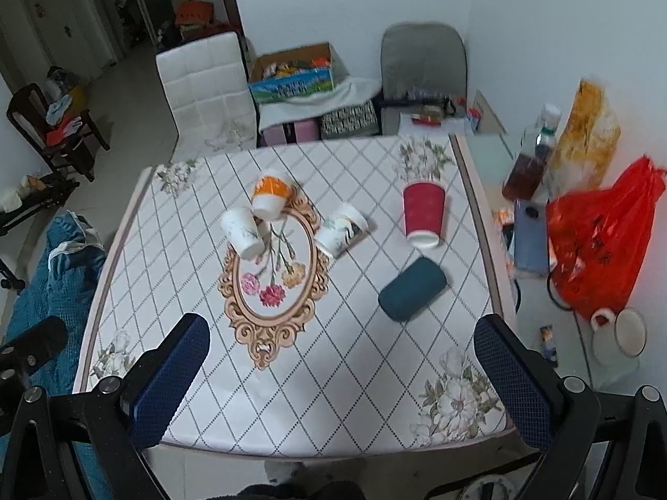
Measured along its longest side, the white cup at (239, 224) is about 11 cm.
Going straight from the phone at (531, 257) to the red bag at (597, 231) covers 14 cm.
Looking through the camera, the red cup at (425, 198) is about 57 cm away.
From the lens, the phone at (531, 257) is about 49 cm away.
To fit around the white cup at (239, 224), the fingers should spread 6 cm.
